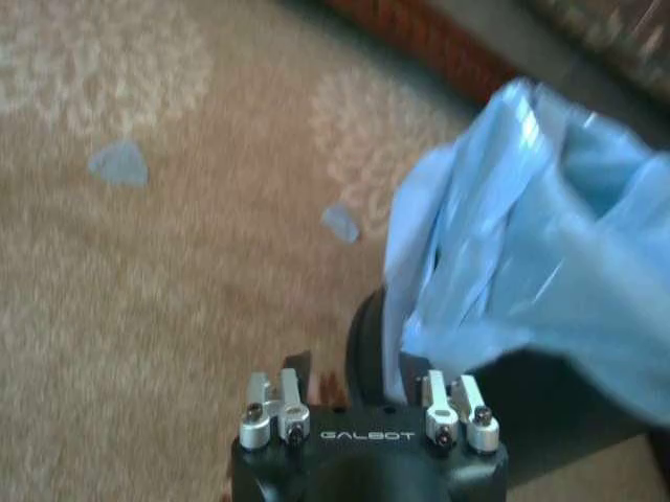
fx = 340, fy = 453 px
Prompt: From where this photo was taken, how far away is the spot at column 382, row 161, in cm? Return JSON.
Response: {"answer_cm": 62.8}

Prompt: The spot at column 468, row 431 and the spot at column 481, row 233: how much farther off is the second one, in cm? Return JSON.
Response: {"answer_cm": 9.3}

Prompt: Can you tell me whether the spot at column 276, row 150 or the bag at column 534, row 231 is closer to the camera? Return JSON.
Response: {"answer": "bag at column 534, row 231"}

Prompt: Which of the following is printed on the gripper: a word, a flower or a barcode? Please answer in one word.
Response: Word

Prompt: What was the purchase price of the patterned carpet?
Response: The photo cannot tell.

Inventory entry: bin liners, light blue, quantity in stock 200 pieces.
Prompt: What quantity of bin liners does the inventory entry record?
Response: The inventory entry records 200 pieces in stock.

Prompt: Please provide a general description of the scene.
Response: A dark gripper with silver-coloured fittings is positioned above a beige patterned carpet. To the right is a dark container lined with a light blue plastic bag, and two small pale pieces of material lie on the carpet.

